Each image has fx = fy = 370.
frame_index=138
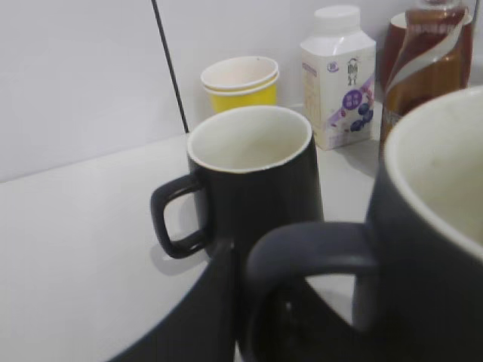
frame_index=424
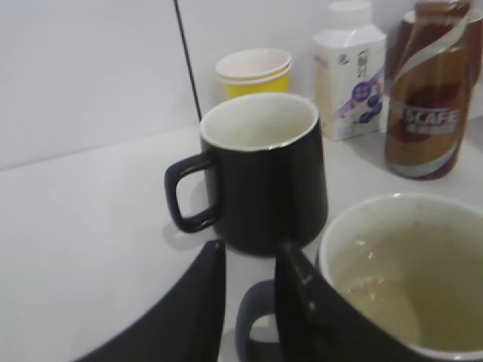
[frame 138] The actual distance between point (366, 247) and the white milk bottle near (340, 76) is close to 0.278m.
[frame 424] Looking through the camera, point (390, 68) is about 0.476m away.
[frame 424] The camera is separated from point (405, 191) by 0.303m.
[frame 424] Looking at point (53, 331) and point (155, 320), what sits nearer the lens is point (155, 320).
